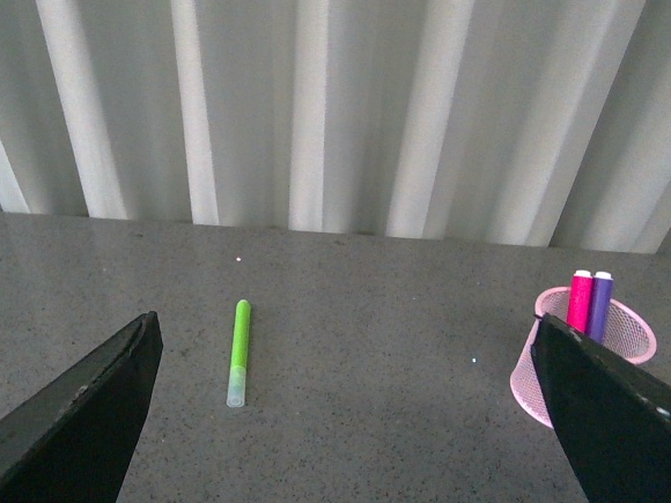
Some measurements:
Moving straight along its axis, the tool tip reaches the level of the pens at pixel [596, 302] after 0.210 m.
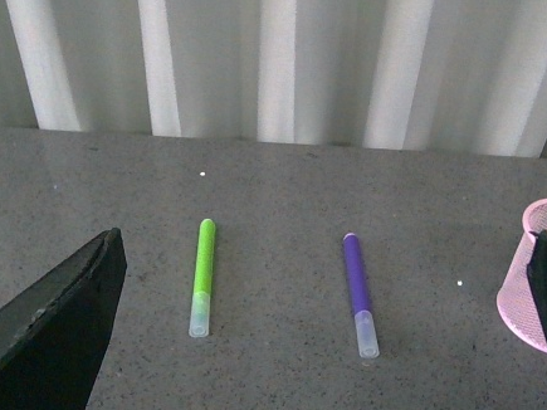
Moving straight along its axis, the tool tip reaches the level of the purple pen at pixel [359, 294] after 0.243 m.
